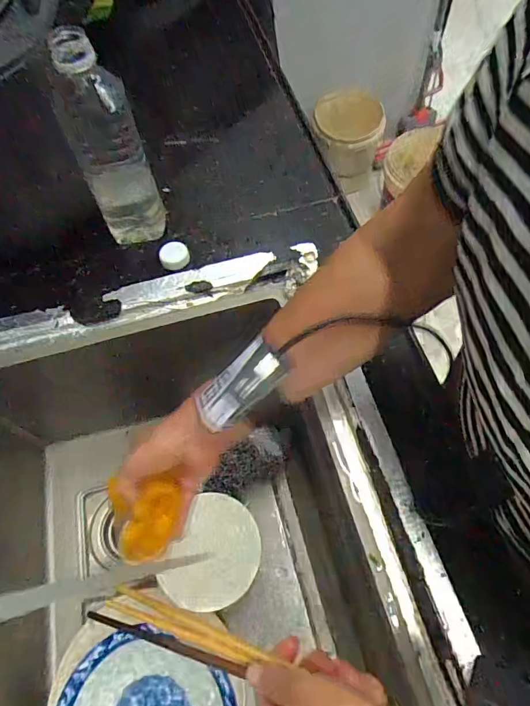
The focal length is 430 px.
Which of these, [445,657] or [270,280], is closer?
[445,657]

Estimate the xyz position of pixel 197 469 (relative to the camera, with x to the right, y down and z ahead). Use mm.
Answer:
(-58, 99, 367)

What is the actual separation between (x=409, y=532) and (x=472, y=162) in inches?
10.42

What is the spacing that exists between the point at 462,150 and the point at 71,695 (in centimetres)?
53.4

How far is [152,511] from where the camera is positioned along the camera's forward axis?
0.378 m

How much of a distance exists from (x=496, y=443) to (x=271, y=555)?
0.381 m

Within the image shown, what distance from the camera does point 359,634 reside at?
45.9 cm

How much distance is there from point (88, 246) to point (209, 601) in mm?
401

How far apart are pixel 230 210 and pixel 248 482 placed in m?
0.324

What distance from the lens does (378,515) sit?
1.149ft

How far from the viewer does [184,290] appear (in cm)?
45.9

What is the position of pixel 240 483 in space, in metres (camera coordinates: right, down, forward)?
(-0.030, 0.158, 0.523)

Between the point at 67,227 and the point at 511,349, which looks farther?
the point at 67,227

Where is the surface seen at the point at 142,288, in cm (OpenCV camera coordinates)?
(-13.1, -6.9, 46.2)

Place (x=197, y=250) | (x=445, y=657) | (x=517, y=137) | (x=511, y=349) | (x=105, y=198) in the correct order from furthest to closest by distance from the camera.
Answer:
(x=197, y=250)
(x=105, y=198)
(x=445, y=657)
(x=511, y=349)
(x=517, y=137)

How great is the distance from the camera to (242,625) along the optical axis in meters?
0.482

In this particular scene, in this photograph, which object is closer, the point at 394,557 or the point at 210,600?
the point at 394,557

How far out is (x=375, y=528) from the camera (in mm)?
348

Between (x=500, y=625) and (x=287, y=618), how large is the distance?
25.4 cm

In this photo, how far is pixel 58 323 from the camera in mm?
452

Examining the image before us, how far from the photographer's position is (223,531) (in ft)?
1.579

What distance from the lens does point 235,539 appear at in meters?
0.479

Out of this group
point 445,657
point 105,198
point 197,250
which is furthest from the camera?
point 197,250
